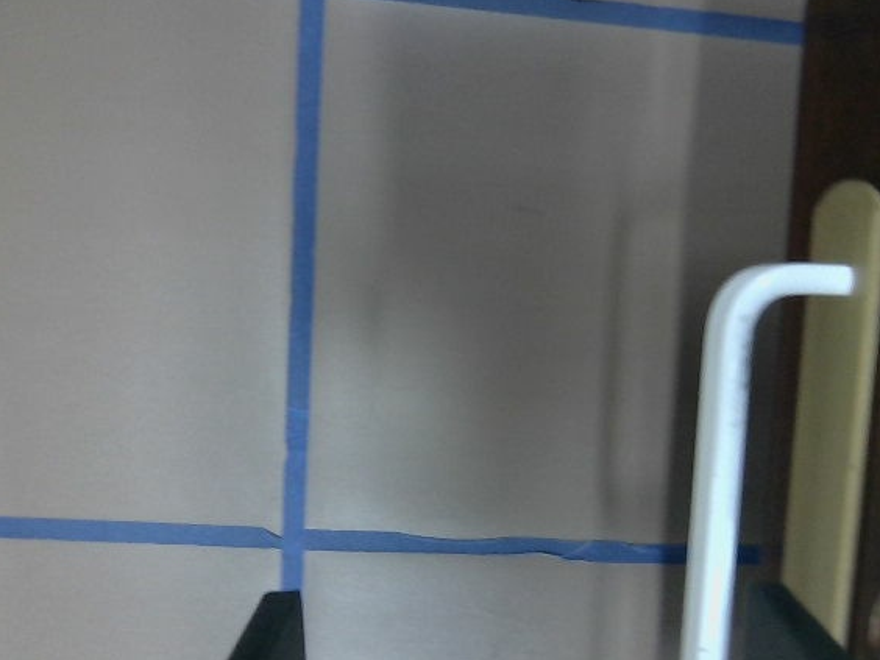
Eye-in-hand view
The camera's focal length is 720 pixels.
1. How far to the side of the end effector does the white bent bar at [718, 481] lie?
right by 53 millimeters
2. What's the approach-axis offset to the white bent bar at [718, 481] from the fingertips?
~28 millimeters
